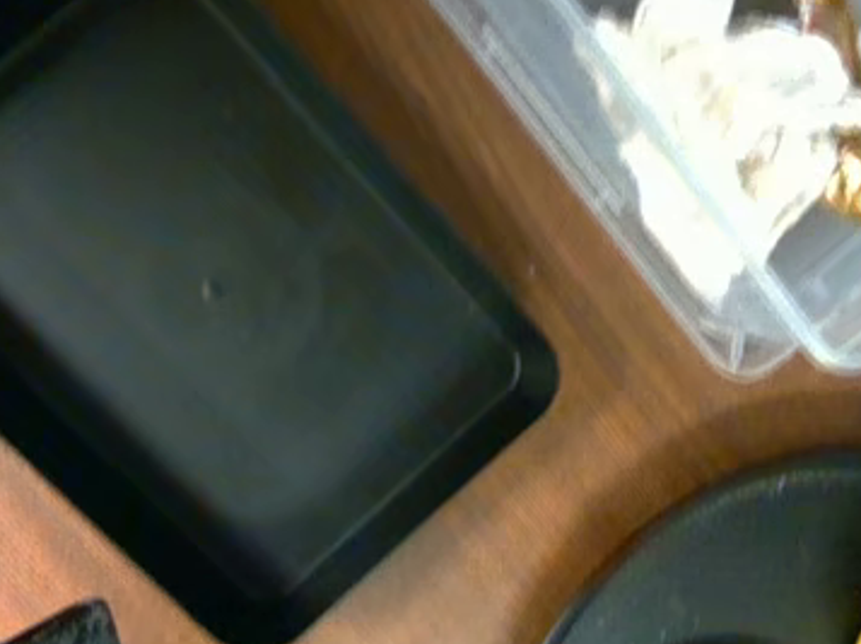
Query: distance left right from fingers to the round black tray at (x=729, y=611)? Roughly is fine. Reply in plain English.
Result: The sideways correction needed to align the end effector with the round black tray at (x=729, y=611) is 11 centimeters right.
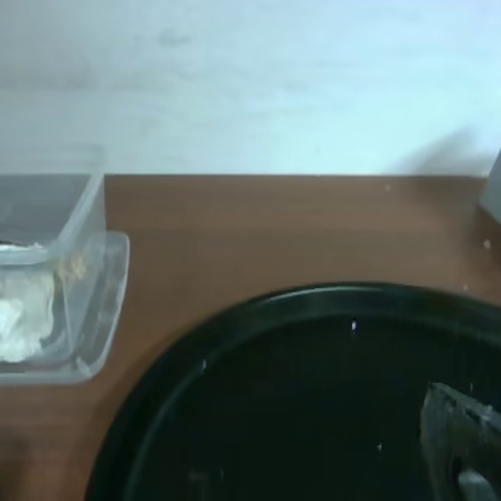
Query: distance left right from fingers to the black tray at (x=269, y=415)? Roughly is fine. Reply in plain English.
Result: The sideways correction needed to align the end effector with the black tray at (x=269, y=415) is 4 centimeters right.
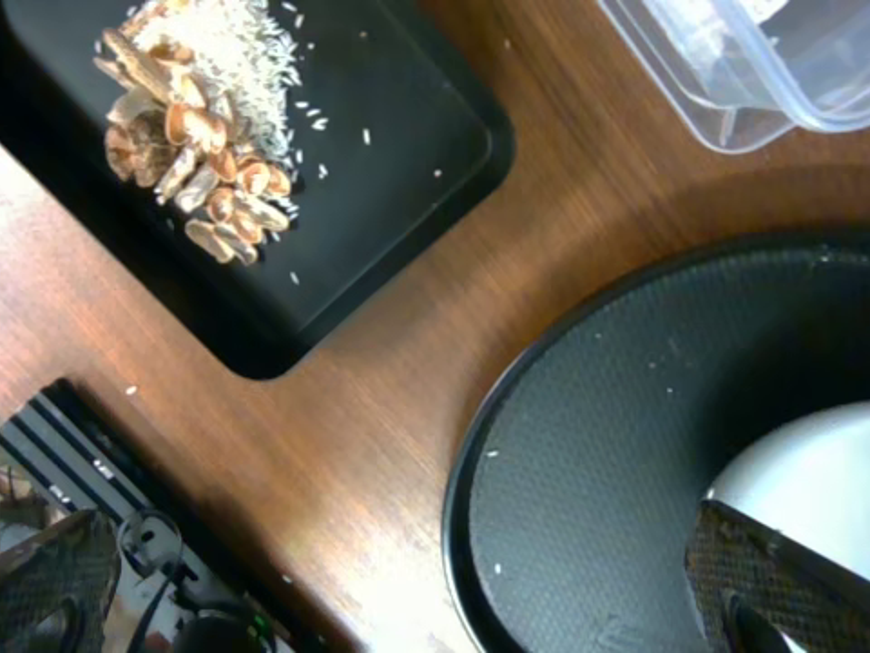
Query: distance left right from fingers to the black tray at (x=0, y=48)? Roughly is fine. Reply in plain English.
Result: The sideways correction needed to align the end effector with the black tray at (x=0, y=48) is 22 centimeters left.
